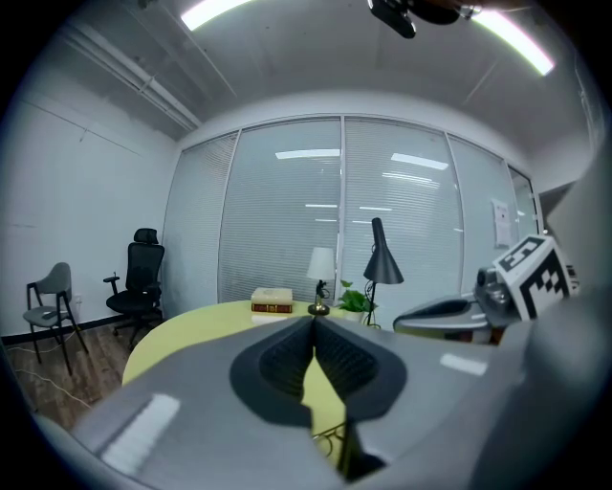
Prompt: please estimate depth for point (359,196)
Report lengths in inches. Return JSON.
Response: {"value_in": 41.9}

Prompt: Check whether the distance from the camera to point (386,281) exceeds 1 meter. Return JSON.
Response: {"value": false}

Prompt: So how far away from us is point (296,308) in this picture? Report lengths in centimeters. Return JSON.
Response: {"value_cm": 83.7}

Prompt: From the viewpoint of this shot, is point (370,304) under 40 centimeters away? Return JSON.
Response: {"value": false}

